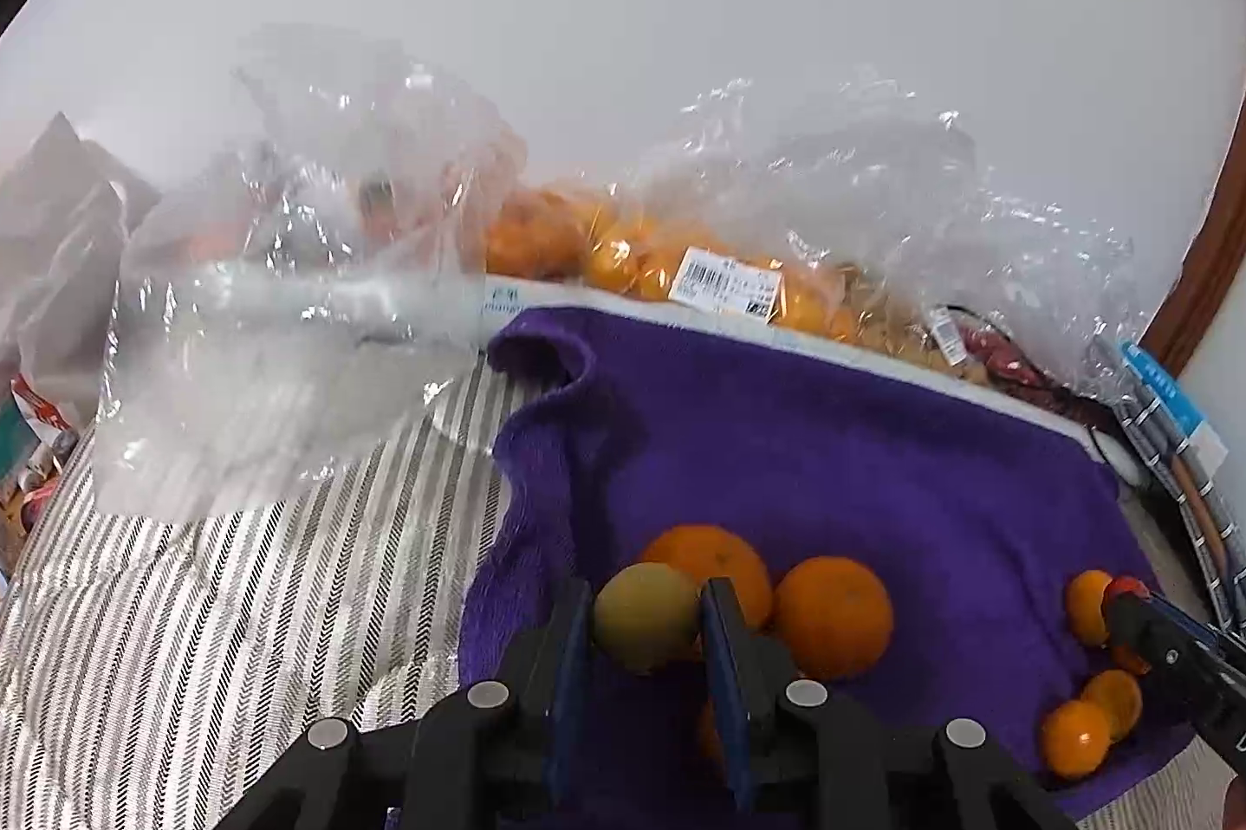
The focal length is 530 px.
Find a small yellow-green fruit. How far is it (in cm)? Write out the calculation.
Location: (645, 608)
Edge pixels: (613, 657), (682, 574)
Size in the image = √((682 − 613)² + (657 − 574)²) = 108 px
Physical size ≈ 2.4 cm
Distance = focal length × physical size / size in the image = 530 × 2.4 / 108 = 11.8 cm
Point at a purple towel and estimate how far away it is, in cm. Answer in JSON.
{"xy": [977, 511], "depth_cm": 23.5}
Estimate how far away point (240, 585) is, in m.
0.14
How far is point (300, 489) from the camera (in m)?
0.17
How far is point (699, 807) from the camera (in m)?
0.12
